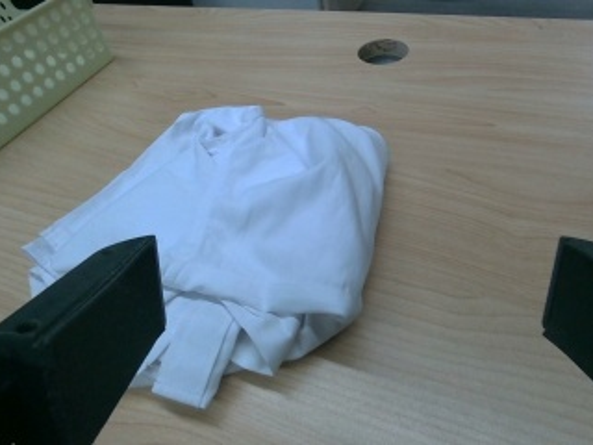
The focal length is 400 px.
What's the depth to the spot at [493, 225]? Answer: Depth: 24.3 cm.
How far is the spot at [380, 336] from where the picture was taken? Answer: Maybe 21.1 cm.
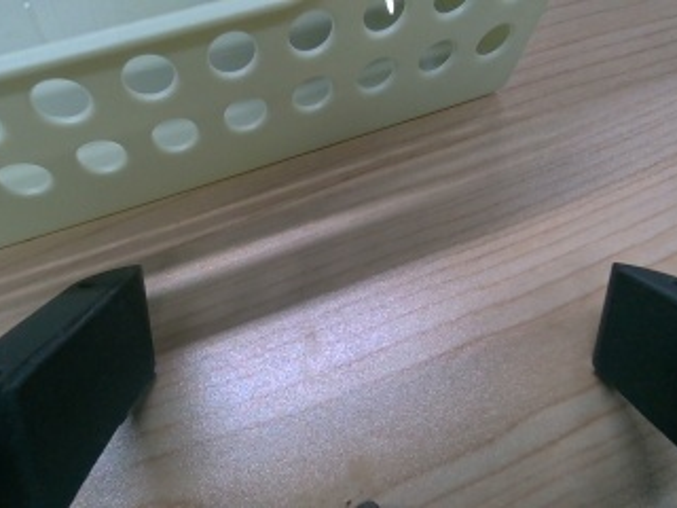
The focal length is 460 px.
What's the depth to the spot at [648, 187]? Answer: Depth: 15.5 cm.
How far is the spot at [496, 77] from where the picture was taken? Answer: Maybe 16.3 cm.
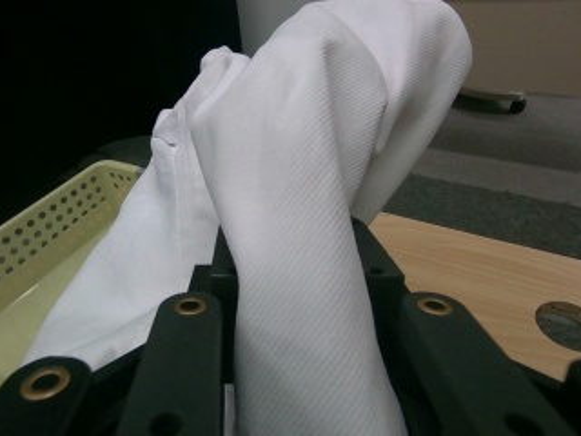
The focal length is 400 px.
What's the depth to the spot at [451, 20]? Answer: Depth: 11.6 cm.
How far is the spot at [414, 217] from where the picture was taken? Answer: Maybe 139.8 cm.
